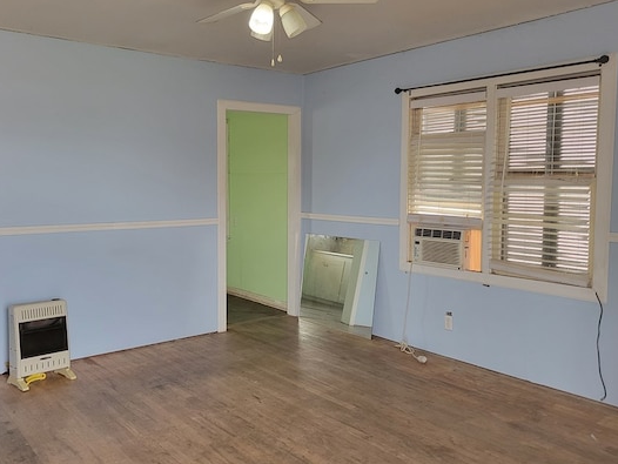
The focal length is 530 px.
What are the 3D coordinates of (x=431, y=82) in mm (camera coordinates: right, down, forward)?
(975, -1186, 4240)

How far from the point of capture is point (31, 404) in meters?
3.35

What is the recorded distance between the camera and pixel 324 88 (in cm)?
516

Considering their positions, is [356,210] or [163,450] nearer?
[163,450]

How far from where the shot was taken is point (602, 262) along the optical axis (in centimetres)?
334

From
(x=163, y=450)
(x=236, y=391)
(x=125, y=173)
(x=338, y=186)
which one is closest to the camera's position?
(x=163, y=450)

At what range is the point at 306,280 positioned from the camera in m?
5.37

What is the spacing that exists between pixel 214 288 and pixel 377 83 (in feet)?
7.74

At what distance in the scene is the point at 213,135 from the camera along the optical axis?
4784 mm

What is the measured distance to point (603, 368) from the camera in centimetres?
340

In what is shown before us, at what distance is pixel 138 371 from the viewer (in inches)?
155

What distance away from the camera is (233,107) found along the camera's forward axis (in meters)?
4.90

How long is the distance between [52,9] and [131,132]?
1.21 metres

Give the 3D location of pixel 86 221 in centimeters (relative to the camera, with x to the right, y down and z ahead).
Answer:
(-174, -8, 411)

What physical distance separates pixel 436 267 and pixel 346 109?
171 cm

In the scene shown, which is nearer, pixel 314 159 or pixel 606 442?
pixel 606 442

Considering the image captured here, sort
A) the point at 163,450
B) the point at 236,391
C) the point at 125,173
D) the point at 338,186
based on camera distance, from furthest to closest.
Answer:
1. the point at 338,186
2. the point at 125,173
3. the point at 236,391
4. the point at 163,450

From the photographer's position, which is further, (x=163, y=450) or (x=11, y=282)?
(x=11, y=282)

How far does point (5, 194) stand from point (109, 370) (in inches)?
58.3

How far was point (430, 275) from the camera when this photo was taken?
4.35 m

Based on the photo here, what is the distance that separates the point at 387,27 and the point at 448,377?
2.52m

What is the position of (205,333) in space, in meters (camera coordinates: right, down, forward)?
(-0.96, 0.93, 4.89)

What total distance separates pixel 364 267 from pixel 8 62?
324 cm
